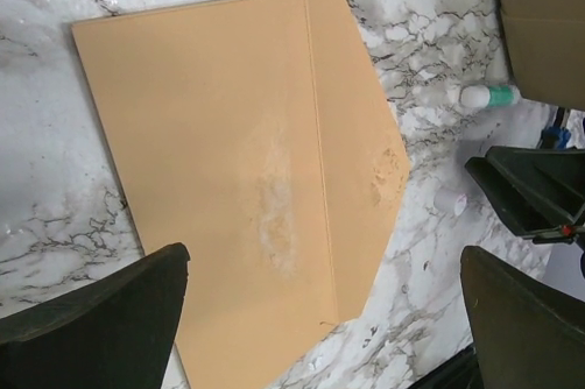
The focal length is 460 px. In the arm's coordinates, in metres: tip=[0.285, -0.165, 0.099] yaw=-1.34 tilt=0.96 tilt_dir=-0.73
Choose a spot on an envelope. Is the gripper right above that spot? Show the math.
Envelope: at (255, 145)
Going straight down, the gripper lands at: (180, 193)
Error right in the picture ≈ 0.043 m
Error up in the picture ≈ 0.012 m
Picture right, in the arm's axes = (cos(yaw), sin(yaw)) = (cos(-1.34), sin(-1.34)) = (0.229, -0.973)
Picture up, in the arm's axes = (-sin(yaw), cos(yaw)) = (0.973, 0.229)
Move = error right × picture right + error up × picture up = 0.043 × (0.229, -0.973) + 0.012 × (0.973, 0.229) = (0.022, -0.039) m
New position = tip + move = (0.285, -0.165) + (0.022, -0.039) = (0.307, -0.204) m
Length of the move = √(0.022² + (-0.039)²) = 0.045 m
Lined up (within 0.02 m)? 0.045 ≥ 0.02, so no
